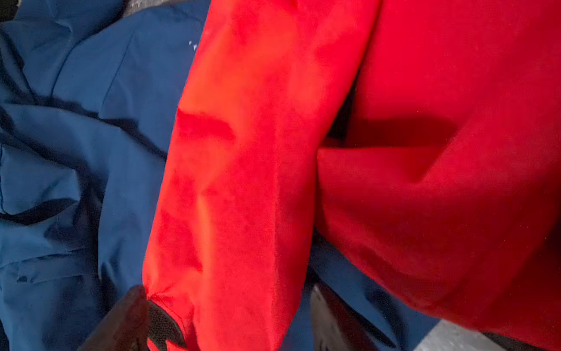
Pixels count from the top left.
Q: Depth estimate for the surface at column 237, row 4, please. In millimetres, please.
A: The depth is 148 millimetres.
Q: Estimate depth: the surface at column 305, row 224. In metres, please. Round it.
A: 0.12 metres, roughly.
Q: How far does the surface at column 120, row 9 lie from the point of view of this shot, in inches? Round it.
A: The camera is 11 inches from the surface at column 120, row 9.
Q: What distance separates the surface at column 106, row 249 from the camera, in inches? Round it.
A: About 10 inches.
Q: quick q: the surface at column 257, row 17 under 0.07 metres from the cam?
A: no
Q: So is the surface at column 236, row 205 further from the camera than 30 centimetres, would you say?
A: no
